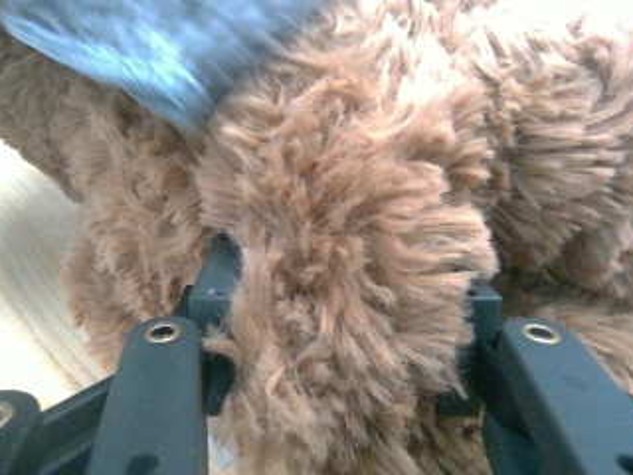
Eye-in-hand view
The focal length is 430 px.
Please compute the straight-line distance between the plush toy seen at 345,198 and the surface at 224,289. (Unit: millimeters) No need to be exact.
As the crow flies, the plush toy seen at 345,198 to the surface at 224,289 is 26 millimeters.
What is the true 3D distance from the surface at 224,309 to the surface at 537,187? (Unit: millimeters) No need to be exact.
distance from the surface at 224,309 to the surface at 537,187 is roughly 61 millimeters
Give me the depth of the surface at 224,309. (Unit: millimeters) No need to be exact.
The range from the camera to the surface at 224,309 is 73 millimeters.
